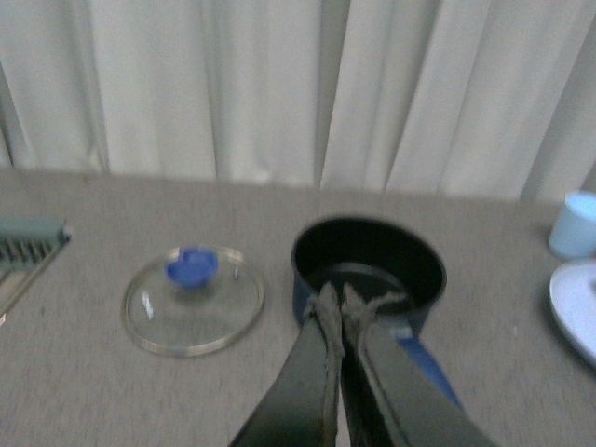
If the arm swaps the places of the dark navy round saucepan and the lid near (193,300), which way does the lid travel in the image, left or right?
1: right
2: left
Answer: 1
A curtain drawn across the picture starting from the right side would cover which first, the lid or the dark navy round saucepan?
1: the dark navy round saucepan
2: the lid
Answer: 1
